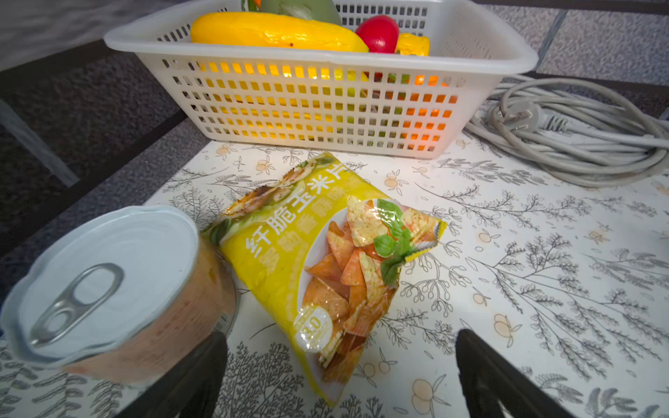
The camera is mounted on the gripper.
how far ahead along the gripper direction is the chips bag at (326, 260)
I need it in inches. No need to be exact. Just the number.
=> 2
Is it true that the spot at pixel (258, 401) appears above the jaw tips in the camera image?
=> no
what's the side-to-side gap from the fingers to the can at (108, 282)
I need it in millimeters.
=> left by 102
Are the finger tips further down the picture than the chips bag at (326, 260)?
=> yes
